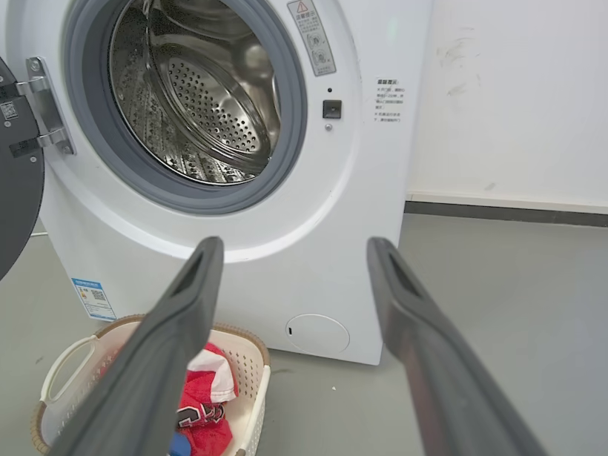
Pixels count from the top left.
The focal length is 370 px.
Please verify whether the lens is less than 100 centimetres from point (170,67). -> Yes
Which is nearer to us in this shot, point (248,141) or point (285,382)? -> point (285,382)
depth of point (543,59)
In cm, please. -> 87.5
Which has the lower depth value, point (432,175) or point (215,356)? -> point (215,356)
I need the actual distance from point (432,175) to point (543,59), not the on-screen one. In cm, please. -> 37.2
